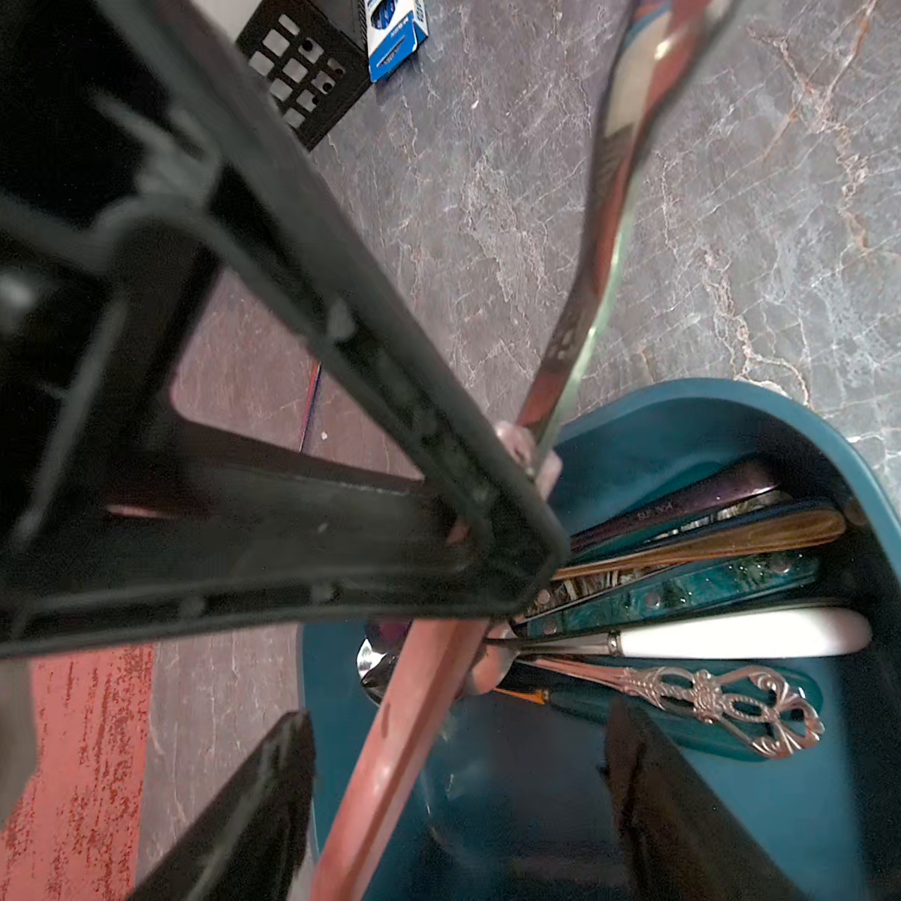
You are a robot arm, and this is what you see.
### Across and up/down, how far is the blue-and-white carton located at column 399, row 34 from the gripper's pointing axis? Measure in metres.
0.045 metres to the left, then 0.172 metres up.

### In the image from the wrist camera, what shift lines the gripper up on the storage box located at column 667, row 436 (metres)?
0.075 metres to the right, then 0.008 metres up.

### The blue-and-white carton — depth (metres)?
0.364 metres.

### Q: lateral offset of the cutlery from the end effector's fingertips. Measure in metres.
0.096 metres to the right.

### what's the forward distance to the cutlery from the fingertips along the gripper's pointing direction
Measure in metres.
0.068 metres.

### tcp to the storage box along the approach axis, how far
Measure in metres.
0.104 metres.

